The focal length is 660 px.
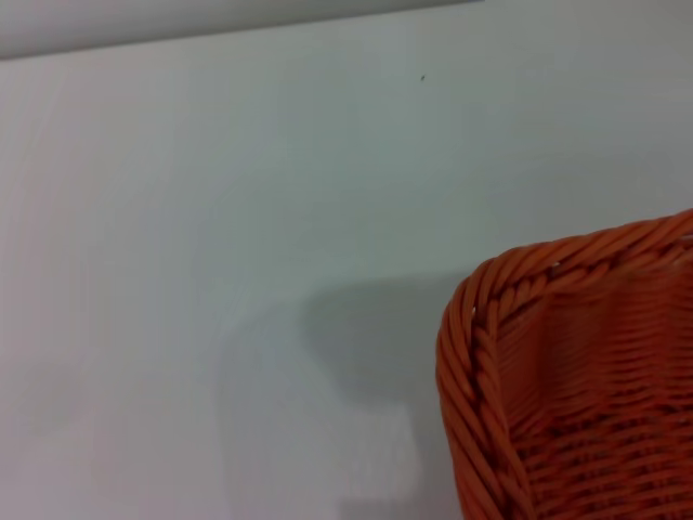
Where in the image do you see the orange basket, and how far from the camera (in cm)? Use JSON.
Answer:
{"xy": [564, 380], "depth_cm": 24.6}

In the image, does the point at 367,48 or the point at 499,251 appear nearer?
the point at 499,251

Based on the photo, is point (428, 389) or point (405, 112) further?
point (405, 112)

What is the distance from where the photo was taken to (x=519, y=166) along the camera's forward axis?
0.995 feet

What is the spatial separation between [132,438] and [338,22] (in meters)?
0.230

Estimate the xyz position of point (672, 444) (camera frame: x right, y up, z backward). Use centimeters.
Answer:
(12.1, -6.6, -24.2)

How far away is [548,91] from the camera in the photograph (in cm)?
32.0

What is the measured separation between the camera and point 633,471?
9.36 inches

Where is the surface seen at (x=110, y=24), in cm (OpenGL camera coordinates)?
(-12.1, 12.6, -35.2)

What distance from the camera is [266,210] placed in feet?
0.990

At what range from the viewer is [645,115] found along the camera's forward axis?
0.311m

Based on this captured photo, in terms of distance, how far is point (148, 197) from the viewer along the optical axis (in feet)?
1.015

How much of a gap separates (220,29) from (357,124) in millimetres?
109

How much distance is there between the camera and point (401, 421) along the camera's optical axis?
0.257 meters

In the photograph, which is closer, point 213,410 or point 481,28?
point 213,410

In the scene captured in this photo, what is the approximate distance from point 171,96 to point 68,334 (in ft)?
0.425

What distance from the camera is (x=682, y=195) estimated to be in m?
0.291

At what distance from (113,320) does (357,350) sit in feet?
0.346
